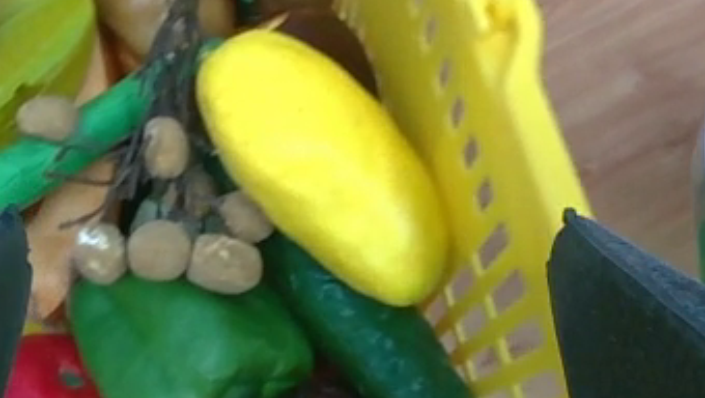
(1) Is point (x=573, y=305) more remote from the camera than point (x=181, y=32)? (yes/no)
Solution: no
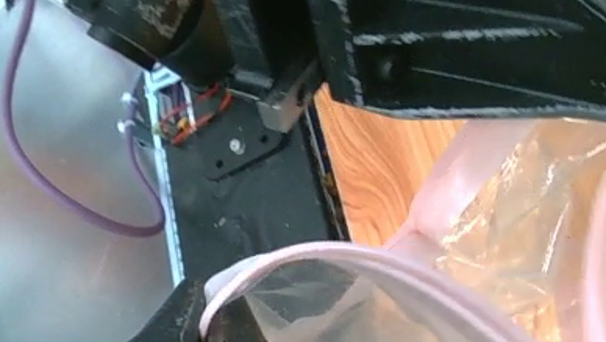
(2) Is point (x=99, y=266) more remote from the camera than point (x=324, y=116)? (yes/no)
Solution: yes
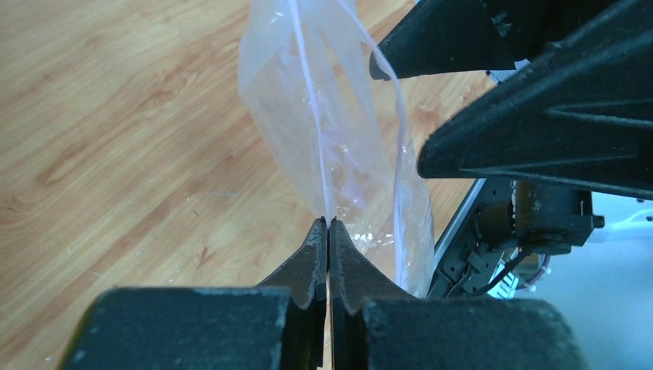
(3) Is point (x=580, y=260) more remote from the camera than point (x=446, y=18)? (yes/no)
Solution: yes
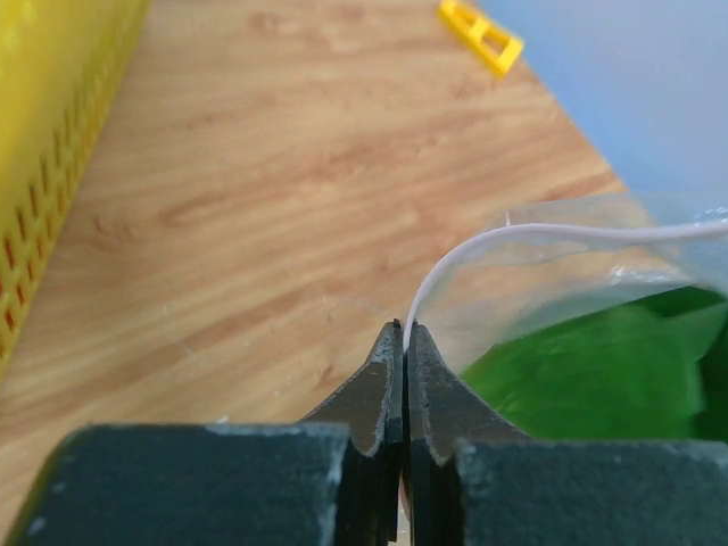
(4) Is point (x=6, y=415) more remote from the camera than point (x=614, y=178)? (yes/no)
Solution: no
